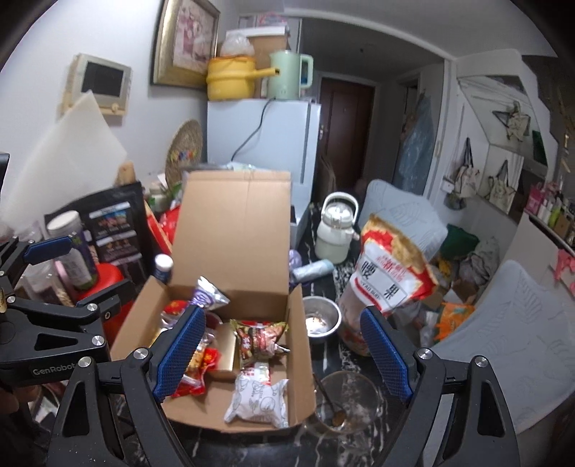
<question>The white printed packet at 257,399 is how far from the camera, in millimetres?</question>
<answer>254</answer>
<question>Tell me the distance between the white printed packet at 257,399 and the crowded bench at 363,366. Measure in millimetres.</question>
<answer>214</answer>
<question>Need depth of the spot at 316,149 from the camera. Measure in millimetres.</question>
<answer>916</answer>
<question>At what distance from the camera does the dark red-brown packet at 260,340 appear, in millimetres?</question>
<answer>328</answer>
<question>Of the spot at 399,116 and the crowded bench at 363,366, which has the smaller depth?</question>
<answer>crowded bench at 363,366</answer>
